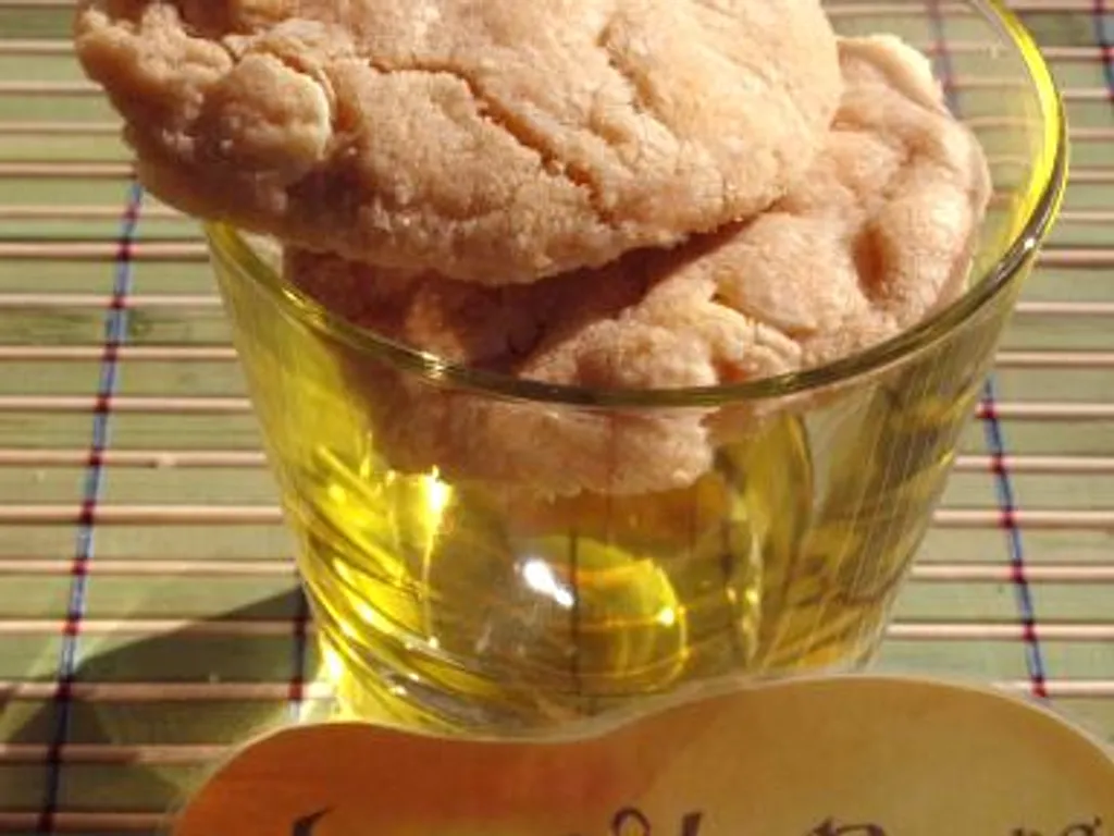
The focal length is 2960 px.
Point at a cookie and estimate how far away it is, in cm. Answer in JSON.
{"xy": [688, 305], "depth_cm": 27.3}
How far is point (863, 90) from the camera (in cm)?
30.0
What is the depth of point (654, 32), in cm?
27.7
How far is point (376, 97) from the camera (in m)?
0.267
